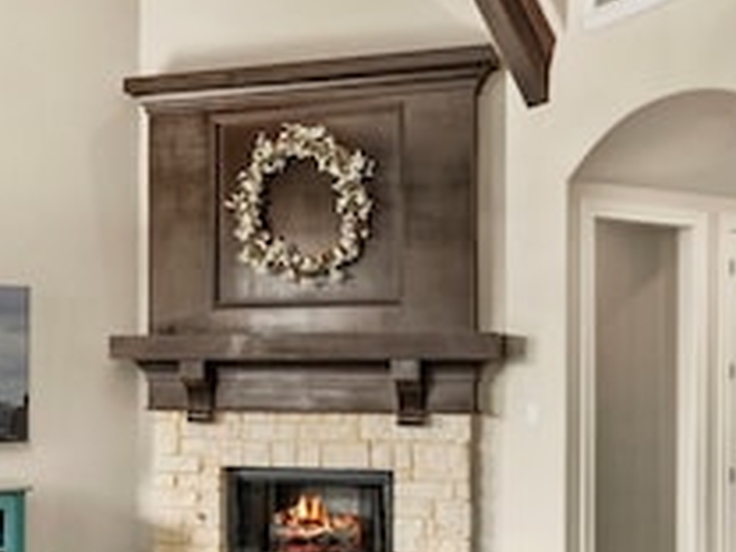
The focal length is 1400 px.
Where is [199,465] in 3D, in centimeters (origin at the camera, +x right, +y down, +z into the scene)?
(-93, 103, 770)

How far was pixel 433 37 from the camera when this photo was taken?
7396 millimetres

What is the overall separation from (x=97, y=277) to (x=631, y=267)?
3058mm

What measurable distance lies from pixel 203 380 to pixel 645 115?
277cm

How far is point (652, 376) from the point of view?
8.13m

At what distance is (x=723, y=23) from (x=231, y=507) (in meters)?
3.71

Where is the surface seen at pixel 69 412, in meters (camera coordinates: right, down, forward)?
(-1.66, 0.75, 7.75)

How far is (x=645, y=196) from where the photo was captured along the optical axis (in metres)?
7.45

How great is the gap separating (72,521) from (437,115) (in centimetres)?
300

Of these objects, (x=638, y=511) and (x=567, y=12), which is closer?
(x=567, y=12)

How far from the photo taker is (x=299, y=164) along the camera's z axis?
24.7 feet

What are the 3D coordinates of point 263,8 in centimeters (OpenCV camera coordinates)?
(-59, -150, 774)

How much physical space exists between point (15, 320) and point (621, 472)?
11.7 ft

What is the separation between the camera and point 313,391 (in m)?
7.52

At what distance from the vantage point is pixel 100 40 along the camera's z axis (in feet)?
25.9

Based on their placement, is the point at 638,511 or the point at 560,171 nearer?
the point at 560,171

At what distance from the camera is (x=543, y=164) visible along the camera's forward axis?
707cm

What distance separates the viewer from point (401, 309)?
7.36m

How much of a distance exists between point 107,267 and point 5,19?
1509 mm

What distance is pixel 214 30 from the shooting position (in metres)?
7.85
